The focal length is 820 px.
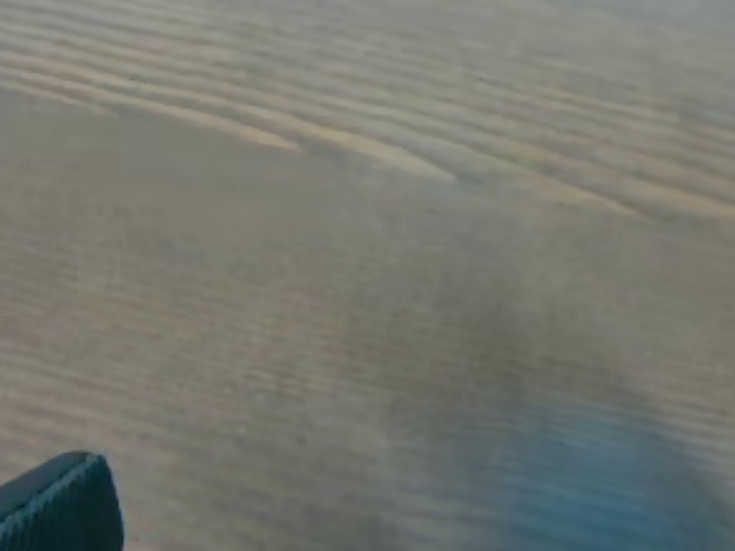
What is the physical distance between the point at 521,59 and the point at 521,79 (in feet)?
0.05

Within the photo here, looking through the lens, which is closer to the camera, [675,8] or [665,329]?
[665,329]

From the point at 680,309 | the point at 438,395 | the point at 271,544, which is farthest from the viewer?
the point at 680,309

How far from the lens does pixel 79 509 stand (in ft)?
0.32

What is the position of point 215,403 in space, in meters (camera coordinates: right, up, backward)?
(-0.044, -0.038, -0.258)

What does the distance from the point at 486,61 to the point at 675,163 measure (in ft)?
0.33

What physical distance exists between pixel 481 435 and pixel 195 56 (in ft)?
0.69

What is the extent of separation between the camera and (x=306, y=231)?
30.1 centimetres

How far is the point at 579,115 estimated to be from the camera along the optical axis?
348 millimetres

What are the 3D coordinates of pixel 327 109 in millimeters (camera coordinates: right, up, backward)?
(-16, 69, -344)

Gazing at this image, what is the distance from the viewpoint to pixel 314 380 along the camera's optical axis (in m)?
0.26

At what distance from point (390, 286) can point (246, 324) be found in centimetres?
4.9

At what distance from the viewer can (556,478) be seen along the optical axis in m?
0.24

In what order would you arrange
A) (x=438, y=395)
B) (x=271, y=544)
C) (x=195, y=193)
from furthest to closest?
(x=195, y=193)
(x=438, y=395)
(x=271, y=544)

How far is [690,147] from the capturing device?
33.8 cm

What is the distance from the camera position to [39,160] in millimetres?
320

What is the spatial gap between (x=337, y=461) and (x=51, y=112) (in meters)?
0.19

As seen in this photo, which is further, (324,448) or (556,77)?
(556,77)

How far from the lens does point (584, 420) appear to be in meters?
0.26

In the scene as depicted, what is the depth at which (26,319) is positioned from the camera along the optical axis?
27.5 centimetres

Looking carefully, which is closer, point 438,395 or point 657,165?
point 438,395

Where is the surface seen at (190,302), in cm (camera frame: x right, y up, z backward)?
(-5.6, -0.8, -28.1)

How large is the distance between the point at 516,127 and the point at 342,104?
74 mm
